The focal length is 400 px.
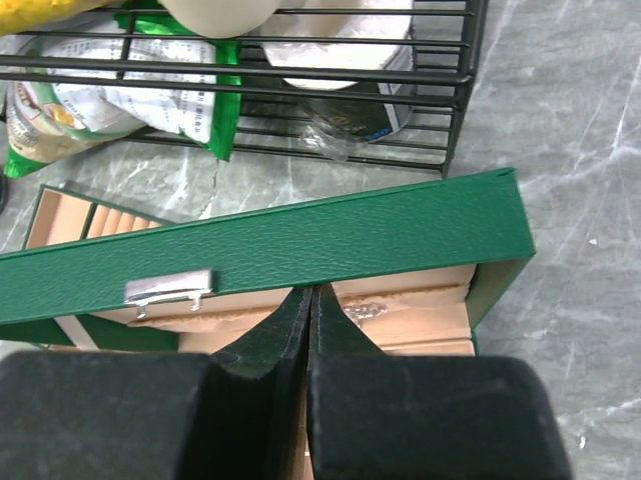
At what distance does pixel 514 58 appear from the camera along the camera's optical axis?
1.090 feet

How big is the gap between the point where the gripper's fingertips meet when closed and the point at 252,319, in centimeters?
11.4

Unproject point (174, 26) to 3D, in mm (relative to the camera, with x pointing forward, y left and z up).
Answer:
(268, 106, 146)

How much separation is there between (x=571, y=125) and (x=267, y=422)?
35.5 centimetres

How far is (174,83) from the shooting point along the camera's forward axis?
23.8cm

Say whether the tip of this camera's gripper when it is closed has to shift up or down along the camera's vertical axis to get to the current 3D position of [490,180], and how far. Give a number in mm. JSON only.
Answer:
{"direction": "up", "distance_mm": 36}

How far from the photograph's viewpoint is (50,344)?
0.684 ft

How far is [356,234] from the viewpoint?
12.6 centimetres

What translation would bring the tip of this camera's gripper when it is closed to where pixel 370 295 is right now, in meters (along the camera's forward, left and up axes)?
(0.080, -0.030, -0.015)

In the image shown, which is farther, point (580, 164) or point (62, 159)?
point (62, 159)

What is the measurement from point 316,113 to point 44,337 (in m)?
0.218

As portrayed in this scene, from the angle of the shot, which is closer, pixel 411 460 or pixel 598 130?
pixel 411 460

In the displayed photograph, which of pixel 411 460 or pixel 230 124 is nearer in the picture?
pixel 411 460

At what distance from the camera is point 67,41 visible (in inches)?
11.06

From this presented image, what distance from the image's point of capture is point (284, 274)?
0.126 meters

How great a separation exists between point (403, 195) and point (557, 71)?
0.941 feet

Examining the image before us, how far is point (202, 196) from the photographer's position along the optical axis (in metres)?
0.383

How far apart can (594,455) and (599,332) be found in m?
0.092

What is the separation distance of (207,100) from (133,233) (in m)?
0.164

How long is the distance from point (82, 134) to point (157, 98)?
0.115 m

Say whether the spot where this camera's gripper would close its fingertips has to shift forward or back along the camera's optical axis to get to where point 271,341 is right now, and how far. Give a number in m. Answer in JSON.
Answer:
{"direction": "back", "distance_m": 0.064}

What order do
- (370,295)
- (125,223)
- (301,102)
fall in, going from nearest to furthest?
1. (370,295)
2. (301,102)
3. (125,223)

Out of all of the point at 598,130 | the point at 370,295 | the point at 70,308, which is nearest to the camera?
the point at 70,308

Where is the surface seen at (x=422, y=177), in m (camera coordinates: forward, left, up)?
(0.339, -0.081, 0.052)

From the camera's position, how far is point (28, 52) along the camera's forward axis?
29.4 centimetres

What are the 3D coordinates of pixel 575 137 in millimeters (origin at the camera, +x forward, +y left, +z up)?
(316, -201, 82)

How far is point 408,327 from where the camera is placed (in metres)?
0.273
